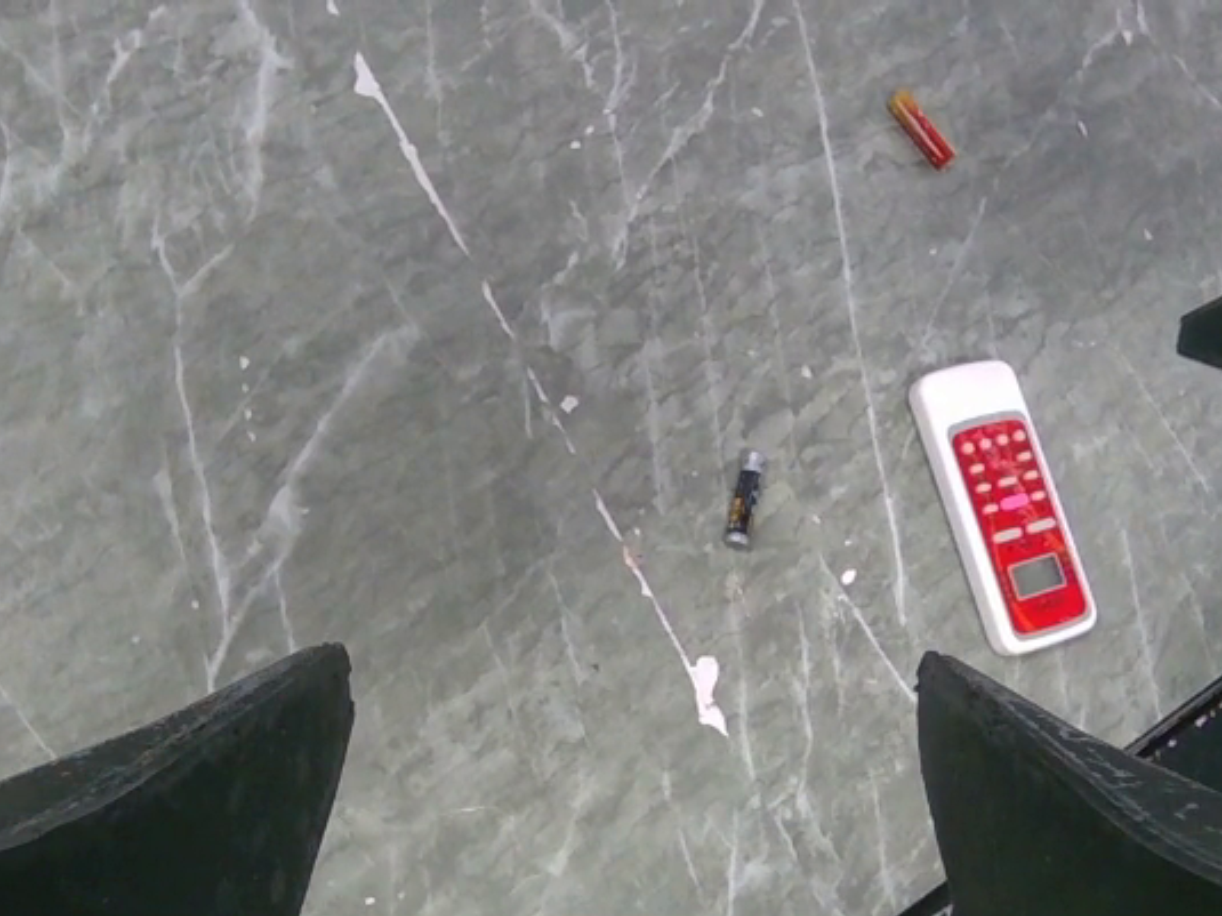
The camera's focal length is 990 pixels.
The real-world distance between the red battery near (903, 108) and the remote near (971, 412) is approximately 161 mm.
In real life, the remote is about 133 mm long.
